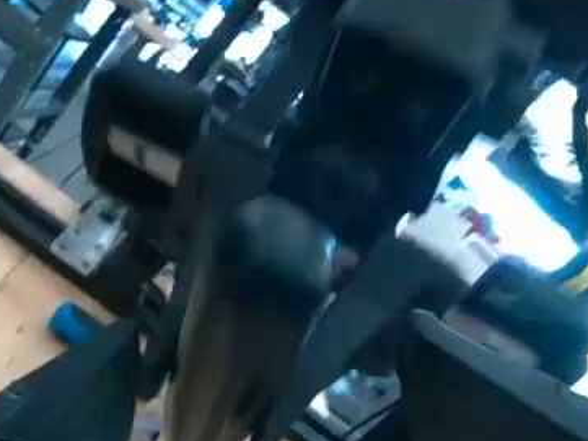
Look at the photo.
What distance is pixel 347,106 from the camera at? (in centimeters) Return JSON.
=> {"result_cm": 17.7}
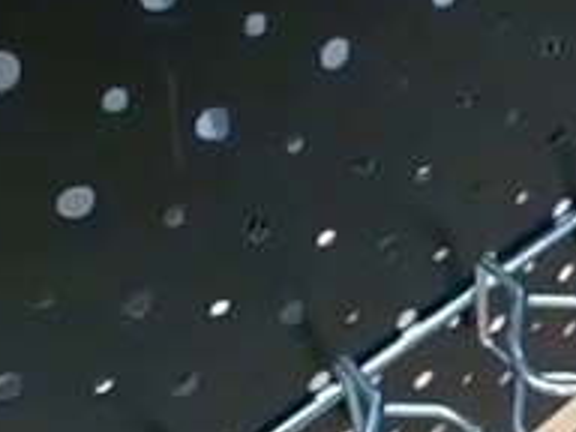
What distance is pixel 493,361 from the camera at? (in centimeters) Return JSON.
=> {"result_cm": 25.9}
